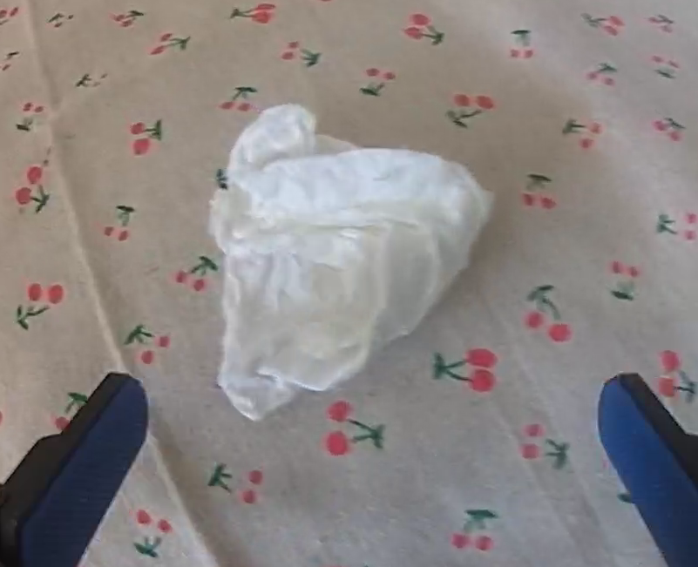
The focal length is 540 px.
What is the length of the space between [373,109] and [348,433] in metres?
0.102

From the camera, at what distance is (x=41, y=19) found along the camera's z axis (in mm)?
186

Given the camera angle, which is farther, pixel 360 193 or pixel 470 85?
pixel 470 85

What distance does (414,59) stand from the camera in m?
0.177

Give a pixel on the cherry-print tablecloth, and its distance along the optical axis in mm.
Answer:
(569, 205), 157 mm

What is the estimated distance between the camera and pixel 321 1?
0.187 m

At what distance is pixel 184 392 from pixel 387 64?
0.127 metres

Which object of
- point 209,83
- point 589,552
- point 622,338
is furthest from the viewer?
point 209,83

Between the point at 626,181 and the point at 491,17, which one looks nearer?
the point at 626,181

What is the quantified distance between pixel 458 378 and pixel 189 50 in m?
0.146

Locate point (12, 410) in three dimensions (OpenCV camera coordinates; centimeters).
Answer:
(-9.9, 4.0, 13.3)

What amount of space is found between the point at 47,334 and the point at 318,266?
8.7 cm

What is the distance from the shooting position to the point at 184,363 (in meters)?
0.140

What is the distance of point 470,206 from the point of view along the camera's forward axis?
123mm

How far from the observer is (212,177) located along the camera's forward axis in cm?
16.0

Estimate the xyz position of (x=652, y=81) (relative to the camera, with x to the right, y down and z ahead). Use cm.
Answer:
(11.1, -7.2, 16.4)

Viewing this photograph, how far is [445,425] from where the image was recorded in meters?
0.135

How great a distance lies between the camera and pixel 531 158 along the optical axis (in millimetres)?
163

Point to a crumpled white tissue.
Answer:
(342,257)
